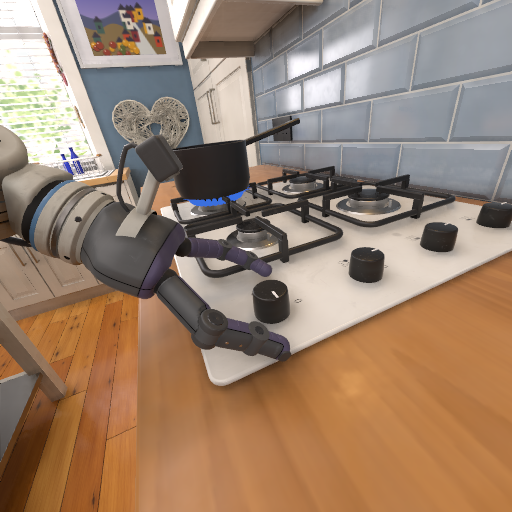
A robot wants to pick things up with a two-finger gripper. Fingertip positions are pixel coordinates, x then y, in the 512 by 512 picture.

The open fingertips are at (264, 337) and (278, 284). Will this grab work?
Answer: Yes

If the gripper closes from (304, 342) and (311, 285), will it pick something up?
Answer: No

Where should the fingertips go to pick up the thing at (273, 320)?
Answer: [[243, 310], [300, 304]]

